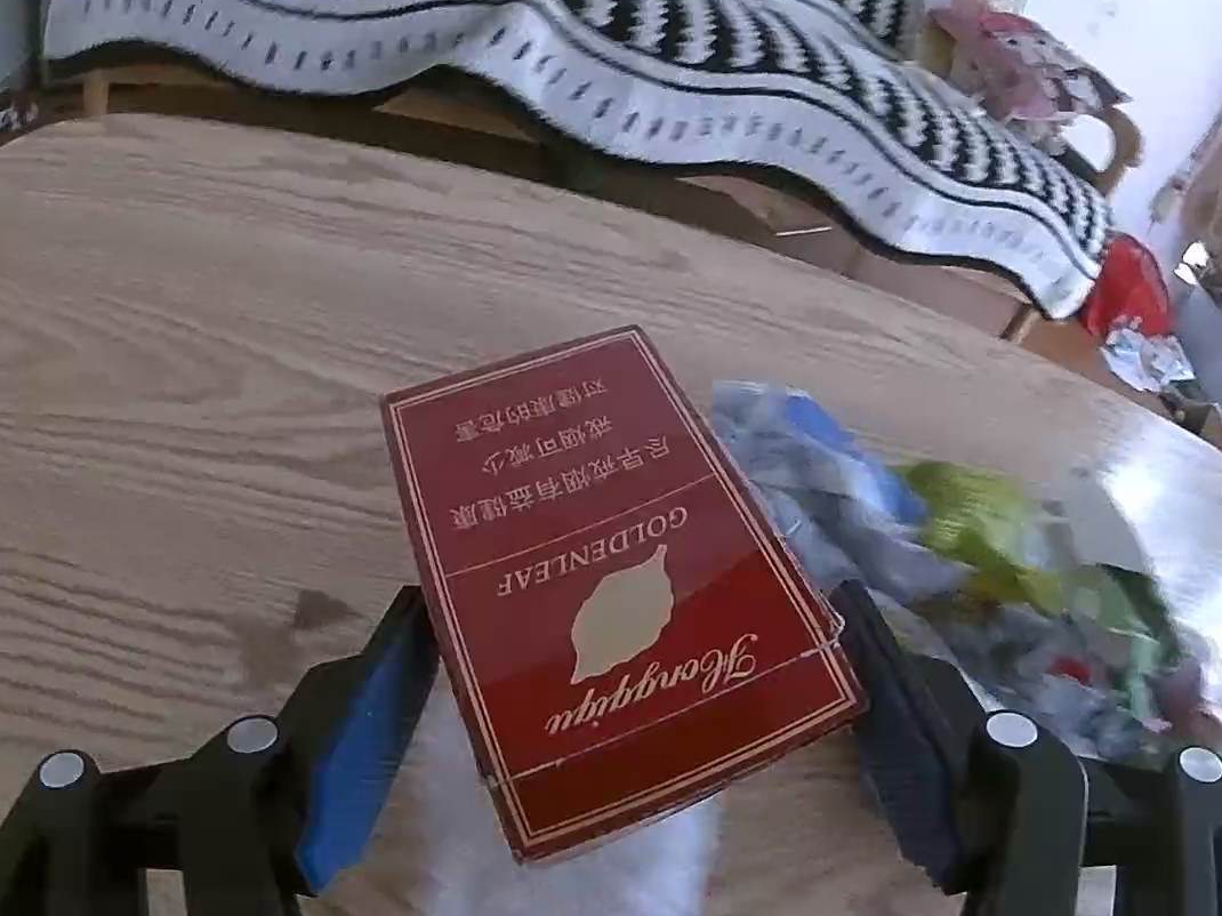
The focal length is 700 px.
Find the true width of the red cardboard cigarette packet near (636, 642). 5.4 centimeters
